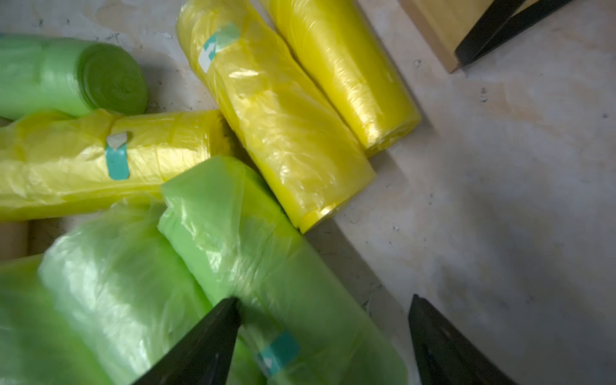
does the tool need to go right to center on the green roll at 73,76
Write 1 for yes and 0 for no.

0

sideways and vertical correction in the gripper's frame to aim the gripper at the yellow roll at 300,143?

To center the yellow roll at 300,143 on the tool axis, the gripper moves 9 mm to the left and 60 mm up.

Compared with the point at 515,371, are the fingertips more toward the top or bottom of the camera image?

The fingertips are nearer the top of the camera image than the point at 515,371.

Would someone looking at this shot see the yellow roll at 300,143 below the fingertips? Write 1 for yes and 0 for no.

0.

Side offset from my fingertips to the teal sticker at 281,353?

The arm's lateral step to align the jaws with the teal sticker at 281,353 is 15 mm to the left.

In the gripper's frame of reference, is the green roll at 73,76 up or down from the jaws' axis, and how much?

In the end effector frame, the vertical misalignment between the approach axis and the green roll at 73,76 is 86 mm up.

